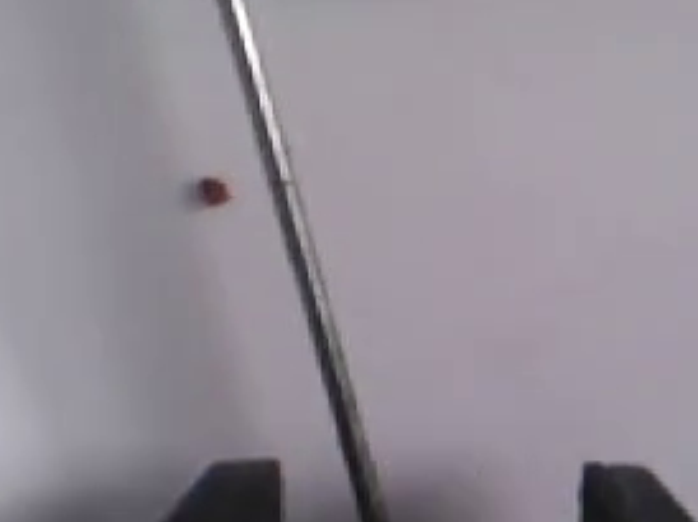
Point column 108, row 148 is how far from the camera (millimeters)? about 125mm
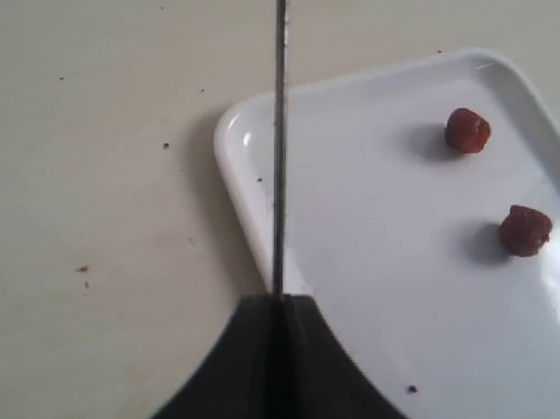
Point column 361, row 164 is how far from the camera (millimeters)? about 288mm
